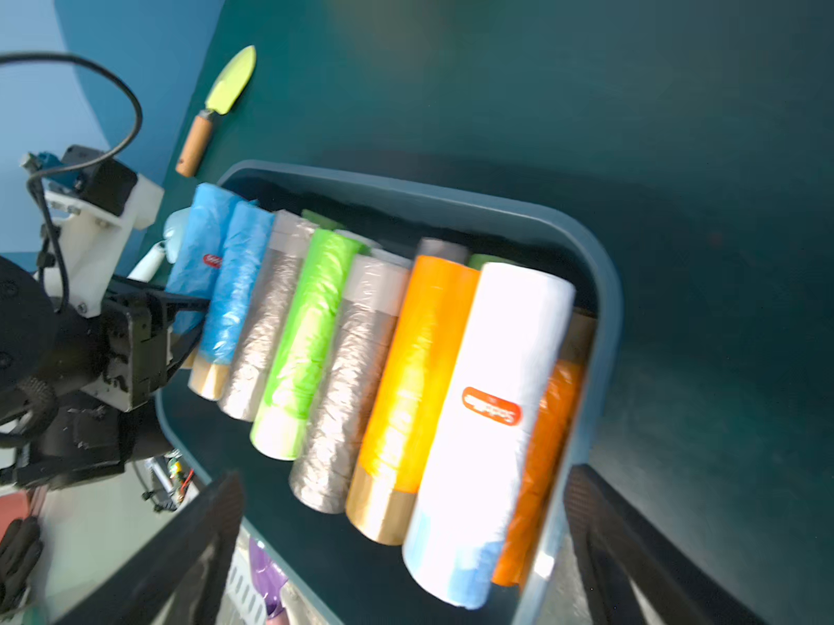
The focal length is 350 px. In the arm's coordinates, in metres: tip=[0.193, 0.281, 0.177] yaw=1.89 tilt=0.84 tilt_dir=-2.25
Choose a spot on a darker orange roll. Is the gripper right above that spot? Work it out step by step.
Darker orange roll: at (542, 461)
Going straight down, the gripper lands at: (487, 453)
Gap right in the picture ≈ 0.018 m
Gap up in the picture ≈ -0.007 m
Picture right, in the arm's axes = (cos(yaw), sin(yaw)) = (cos(1.89), sin(1.89)) = (-0.314, 0.949)
Picture up, in the arm's axes = (-sin(yaw), cos(yaw)) = (-0.949, -0.314)
Move = gap right × picture right + gap up × picture up = 0.018 × (-0.314, 0.949) + (-0.007) × (-0.949, -0.314) = (0.001, 0.019) m
Target = tip + move = (0.193, 0.281) + (0.001, 0.019) = (0.194, 0.300) m
Distance to move = √(0.001² + 0.019²) = 0.019 m
Lined up (within 0.02 m)? 0.019 < 0.02, so yes
